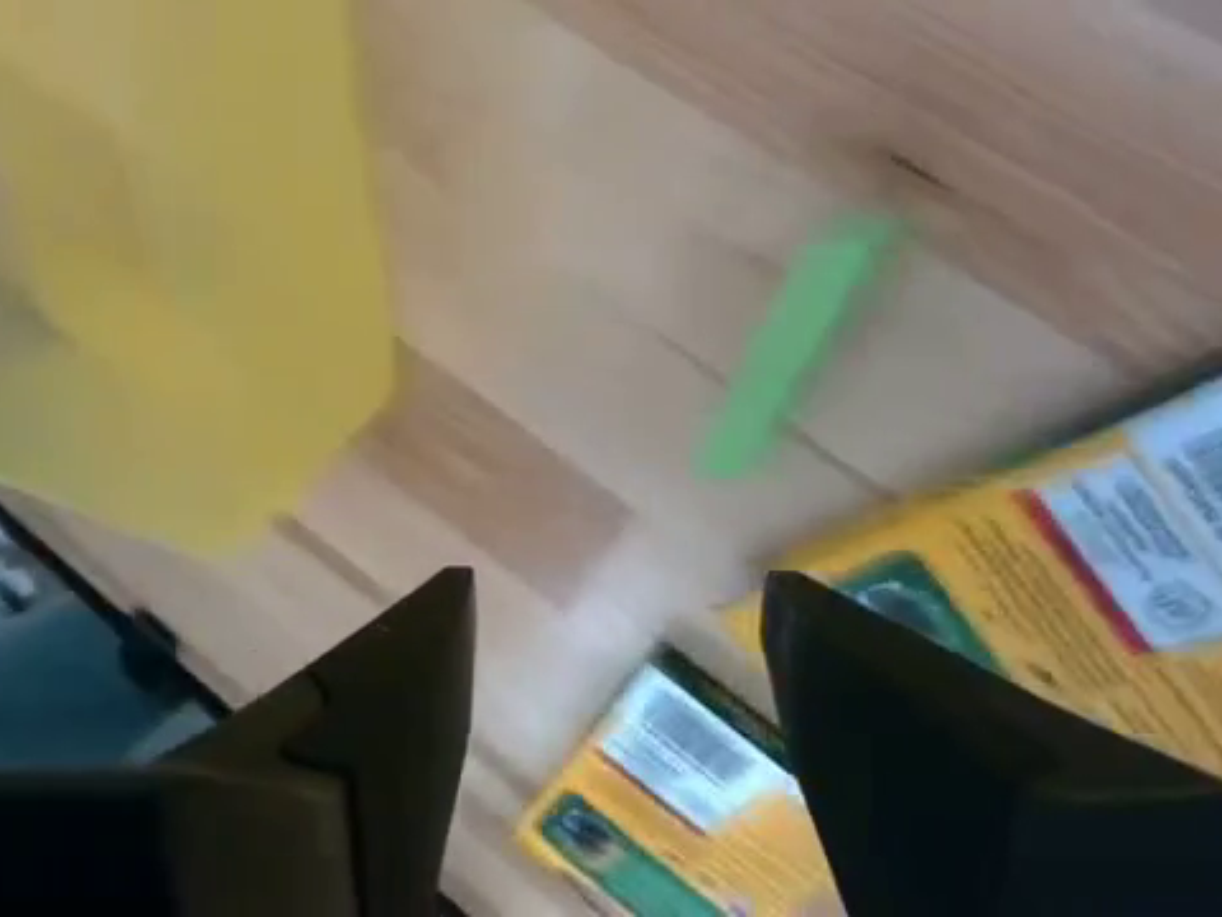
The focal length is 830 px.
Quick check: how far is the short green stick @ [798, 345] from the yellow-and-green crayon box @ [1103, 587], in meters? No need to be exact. 0.07 m.
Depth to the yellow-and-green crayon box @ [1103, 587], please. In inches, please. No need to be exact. 6 in.
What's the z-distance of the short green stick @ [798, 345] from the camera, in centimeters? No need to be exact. 17 cm.
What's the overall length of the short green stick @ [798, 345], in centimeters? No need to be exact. 6 cm.
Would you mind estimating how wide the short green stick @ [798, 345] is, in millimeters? 15 mm.
